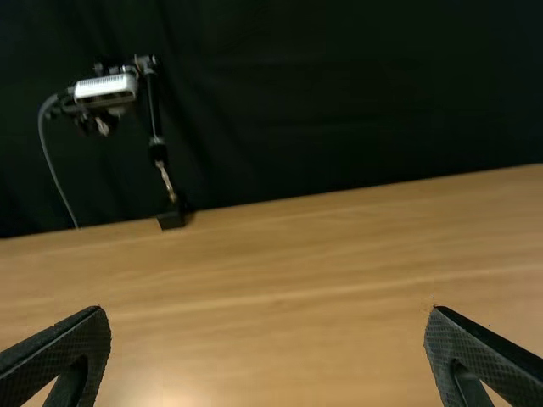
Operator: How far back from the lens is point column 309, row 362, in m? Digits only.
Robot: 0.350
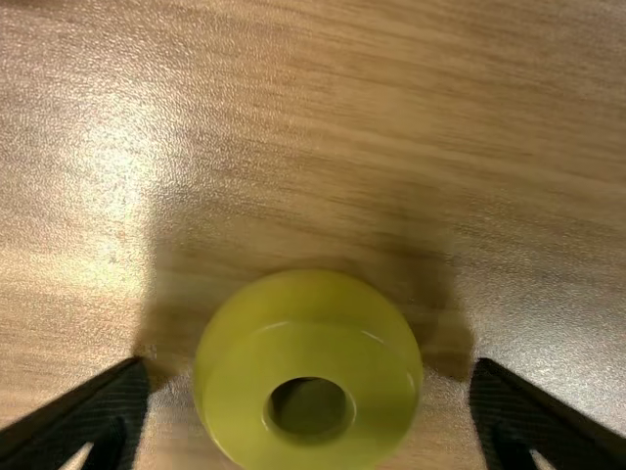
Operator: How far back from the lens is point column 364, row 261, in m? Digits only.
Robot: 0.086
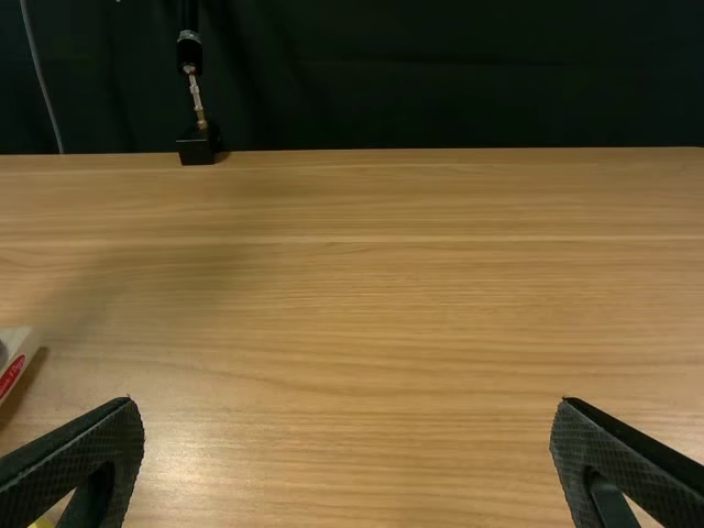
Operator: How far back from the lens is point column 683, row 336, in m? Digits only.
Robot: 0.303
